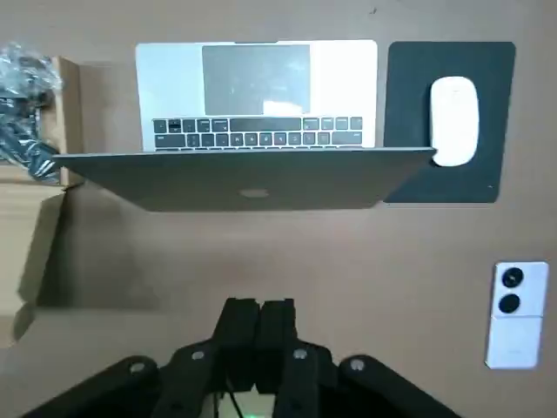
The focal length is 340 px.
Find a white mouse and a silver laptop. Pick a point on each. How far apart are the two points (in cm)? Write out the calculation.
White mouse: at (455, 113), depth ~ 42.0 cm
Silver laptop: at (215, 96), depth ~ 43.3 cm
Offset across the image ~ 30.5 cm
Depth offset = 43.3 - 42.0 = 1.3 cm
Total distance = sqrt(offset across the image**2 + depth offset**2) = sqrt(30.5**2 + 1.3**2) = 30.5 cm
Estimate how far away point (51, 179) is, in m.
0.431
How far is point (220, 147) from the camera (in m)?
0.445
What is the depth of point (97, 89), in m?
0.436
